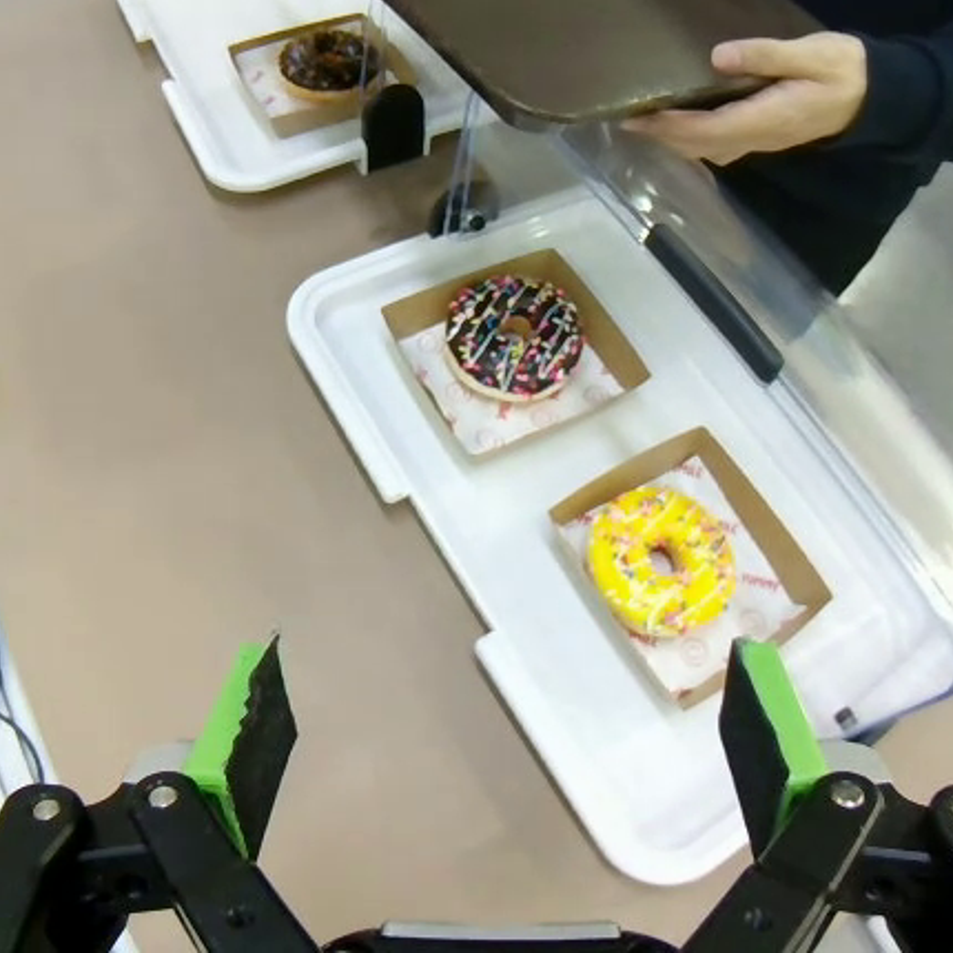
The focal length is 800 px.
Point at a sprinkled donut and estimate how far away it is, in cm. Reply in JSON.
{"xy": [515, 344], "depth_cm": 52.5}
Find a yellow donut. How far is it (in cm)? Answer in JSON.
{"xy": [648, 521], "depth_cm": 46.7}
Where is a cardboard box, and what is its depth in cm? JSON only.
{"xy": [688, 665], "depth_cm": 45.1}
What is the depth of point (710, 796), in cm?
41.7
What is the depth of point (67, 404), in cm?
50.4
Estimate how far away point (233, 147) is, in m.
0.626
